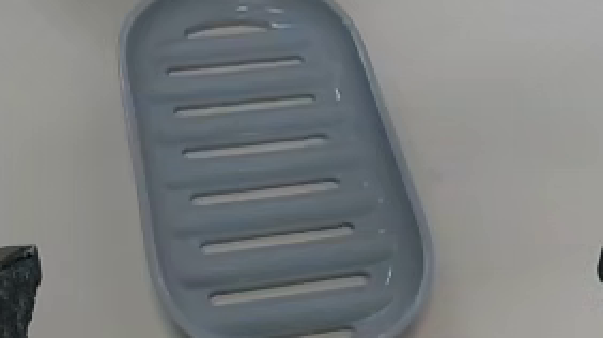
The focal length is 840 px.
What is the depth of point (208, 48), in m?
0.178
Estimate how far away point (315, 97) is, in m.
0.171
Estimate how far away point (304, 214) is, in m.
0.155
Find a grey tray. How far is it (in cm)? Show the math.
Pixel: (279, 208)
Edges: (139, 195), (397, 147)
Apparent span = √((397 - 139)² + (195 - 147)²) = 262 px
Real span ≈ 5.1 cm
Depth = focal length × real span / apparent span = 840 × 5.1 / 262 = 16.4 cm
